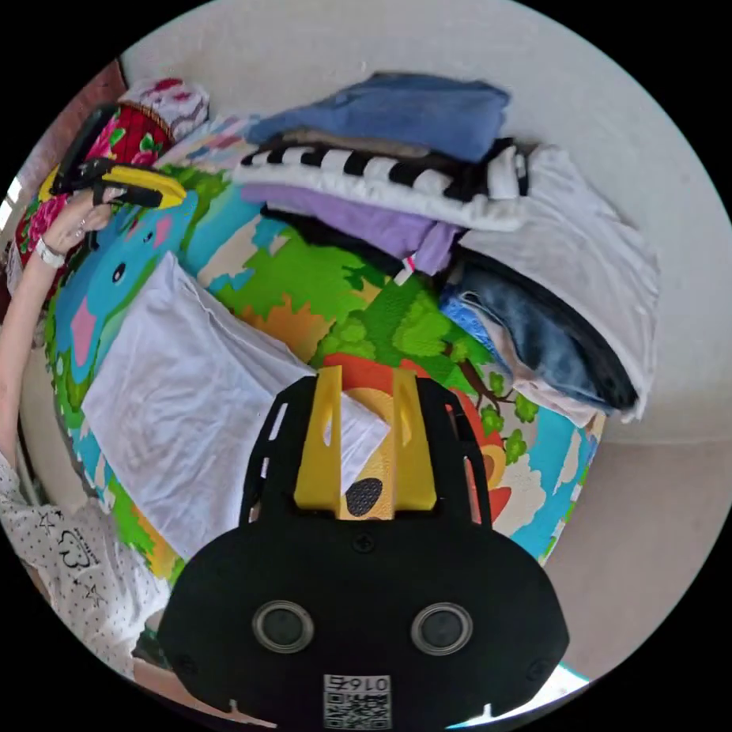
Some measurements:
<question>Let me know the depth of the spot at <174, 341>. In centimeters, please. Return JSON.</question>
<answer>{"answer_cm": 25}</answer>
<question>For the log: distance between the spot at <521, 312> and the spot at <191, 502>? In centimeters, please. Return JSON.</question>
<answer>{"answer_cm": 48}</answer>
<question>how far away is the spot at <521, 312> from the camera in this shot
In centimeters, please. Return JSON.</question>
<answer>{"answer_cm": 20}</answer>
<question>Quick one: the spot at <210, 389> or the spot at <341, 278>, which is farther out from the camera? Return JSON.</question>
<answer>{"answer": "spot at <341, 278>"}</answer>
